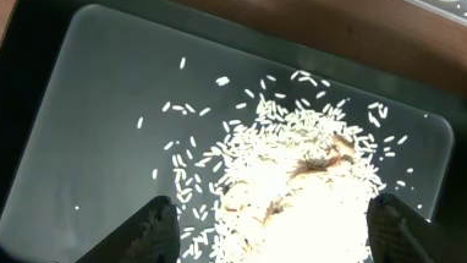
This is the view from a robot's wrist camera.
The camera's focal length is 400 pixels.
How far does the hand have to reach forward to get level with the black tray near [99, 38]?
0.154 meters
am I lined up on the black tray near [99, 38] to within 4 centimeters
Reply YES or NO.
NO
